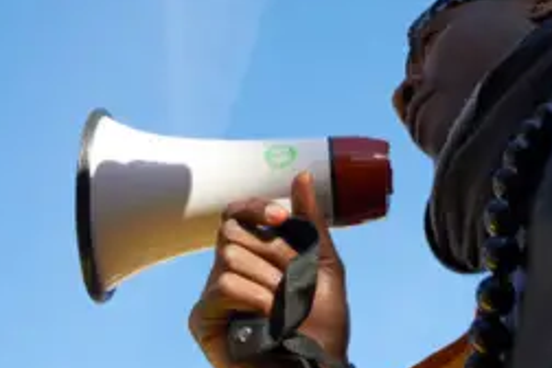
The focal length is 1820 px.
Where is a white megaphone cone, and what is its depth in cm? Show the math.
Location: (200, 185)
Edge pixels: (75, 209), (391, 163)
Size in pixels = √((391 − 75)² + (209 − 163)²) = 319 px
Physical size ≈ 32.0 cm
Depth = focal length × physical size ÷ size in pixels = 1820 × 32.0 ÷ 319 = 182.6 cm
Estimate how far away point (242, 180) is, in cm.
182.9
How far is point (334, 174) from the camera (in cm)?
182.0
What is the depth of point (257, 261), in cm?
159.3
